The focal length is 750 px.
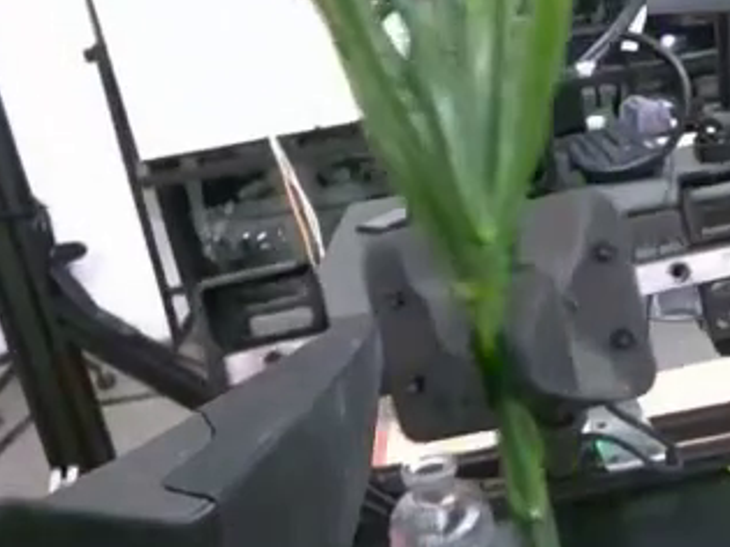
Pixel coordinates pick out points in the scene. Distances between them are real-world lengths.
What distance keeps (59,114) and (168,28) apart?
653 millimetres

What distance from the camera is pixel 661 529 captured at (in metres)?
0.541

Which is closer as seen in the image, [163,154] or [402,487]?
[402,487]

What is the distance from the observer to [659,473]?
1.925 feet

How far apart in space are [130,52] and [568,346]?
317.4 cm

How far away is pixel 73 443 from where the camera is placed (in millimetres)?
618

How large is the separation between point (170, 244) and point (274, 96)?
0.873 m

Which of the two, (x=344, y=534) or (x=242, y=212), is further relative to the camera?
(x=242, y=212)

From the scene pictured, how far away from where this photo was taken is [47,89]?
10.920ft

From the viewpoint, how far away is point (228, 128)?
3140mm

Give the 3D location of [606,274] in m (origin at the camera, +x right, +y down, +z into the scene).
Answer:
(0.063, 0.001, 0.189)

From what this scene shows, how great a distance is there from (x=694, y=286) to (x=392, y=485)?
457 millimetres

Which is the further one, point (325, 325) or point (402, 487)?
point (402, 487)

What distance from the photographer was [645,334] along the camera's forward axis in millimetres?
191

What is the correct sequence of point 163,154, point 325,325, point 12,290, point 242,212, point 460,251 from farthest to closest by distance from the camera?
point 242,212 → point 163,154 → point 12,290 → point 325,325 → point 460,251

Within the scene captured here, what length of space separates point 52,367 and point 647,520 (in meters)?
0.452

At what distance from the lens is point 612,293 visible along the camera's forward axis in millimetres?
189

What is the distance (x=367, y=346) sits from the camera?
0.098 meters

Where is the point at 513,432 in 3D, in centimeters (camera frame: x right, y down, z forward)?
(3.0, 3.2, 15.1)

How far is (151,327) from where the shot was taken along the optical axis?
347.4cm

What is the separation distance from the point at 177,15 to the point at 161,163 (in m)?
0.611

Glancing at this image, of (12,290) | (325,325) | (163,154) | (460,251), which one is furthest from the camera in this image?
(163,154)

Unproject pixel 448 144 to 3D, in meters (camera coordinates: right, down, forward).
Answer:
(0.016, -0.024, 0.138)
